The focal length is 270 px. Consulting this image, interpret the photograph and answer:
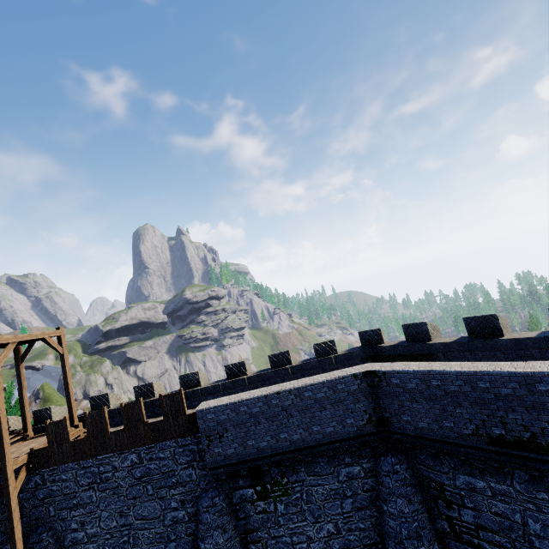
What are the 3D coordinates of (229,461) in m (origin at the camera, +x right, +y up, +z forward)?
(-2.02, -8.41, 12.32)

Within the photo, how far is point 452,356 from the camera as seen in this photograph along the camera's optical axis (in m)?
13.3

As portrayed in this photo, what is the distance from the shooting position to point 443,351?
13.5 metres

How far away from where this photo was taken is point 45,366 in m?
74.2

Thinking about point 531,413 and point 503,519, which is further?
point 503,519

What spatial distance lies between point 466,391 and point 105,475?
16.3 metres

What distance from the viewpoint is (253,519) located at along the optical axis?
41.1 ft

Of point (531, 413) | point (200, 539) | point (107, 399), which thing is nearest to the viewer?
point (531, 413)

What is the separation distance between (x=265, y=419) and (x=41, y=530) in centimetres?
1207

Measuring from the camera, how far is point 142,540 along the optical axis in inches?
504

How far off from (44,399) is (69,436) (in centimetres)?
6520

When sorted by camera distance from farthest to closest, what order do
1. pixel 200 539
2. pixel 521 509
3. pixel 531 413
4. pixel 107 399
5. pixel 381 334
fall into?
pixel 107 399, pixel 381 334, pixel 200 539, pixel 521 509, pixel 531 413

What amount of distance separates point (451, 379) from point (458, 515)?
221 inches

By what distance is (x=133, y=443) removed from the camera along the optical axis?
13.2m

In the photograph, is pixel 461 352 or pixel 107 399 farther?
pixel 107 399

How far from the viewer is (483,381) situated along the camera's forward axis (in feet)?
29.8

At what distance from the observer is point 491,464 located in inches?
365

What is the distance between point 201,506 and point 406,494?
887 cm

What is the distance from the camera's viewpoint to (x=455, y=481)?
10.5 meters

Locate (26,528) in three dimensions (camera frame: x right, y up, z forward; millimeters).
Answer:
(-12015, -12306, 13281)

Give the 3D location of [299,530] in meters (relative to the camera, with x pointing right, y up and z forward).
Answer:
(1.14, -11.50, 12.33)

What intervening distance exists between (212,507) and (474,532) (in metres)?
10.5

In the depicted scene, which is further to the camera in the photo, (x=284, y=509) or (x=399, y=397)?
(x=284, y=509)
